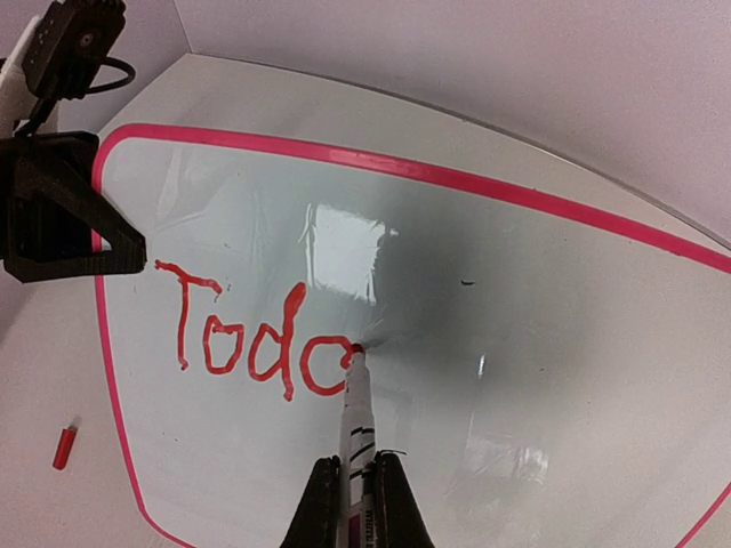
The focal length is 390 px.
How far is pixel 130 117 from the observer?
48.4 centimetres

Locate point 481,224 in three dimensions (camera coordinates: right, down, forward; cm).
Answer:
(4.0, -1.7, 12.2)

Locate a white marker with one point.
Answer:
(356, 422)

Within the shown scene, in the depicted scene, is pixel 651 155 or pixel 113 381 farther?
pixel 651 155

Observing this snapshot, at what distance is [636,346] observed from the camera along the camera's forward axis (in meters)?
0.121

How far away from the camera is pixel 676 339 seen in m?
0.116

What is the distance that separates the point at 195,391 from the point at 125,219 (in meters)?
0.086

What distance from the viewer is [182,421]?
18.1cm

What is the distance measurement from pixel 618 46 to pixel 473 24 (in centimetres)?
15.8

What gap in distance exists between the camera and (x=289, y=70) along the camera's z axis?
50.5cm

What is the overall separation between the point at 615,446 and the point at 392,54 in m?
0.476

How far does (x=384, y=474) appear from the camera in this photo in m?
0.080

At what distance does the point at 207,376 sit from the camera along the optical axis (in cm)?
16.7

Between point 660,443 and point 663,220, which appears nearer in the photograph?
point 660,443

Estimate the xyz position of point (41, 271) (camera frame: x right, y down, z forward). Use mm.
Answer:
(-153, -2, 148)

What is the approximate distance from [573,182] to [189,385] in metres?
0.429

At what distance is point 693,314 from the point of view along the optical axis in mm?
112

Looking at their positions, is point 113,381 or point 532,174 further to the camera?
point 532,174
